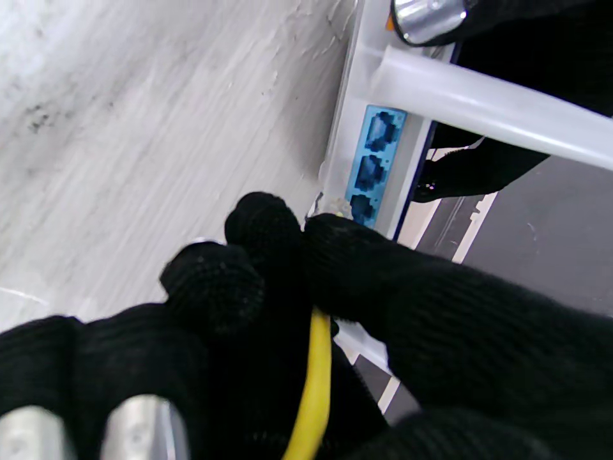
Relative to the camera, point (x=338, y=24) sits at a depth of 20.4 cm.
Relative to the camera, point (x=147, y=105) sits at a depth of 11.5 cm.
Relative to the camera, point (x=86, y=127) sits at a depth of 10.0 cm.
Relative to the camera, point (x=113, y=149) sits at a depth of 11.0 cm.
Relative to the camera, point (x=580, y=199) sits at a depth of 48.0 cm.
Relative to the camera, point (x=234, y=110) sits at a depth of 15.3 cm.
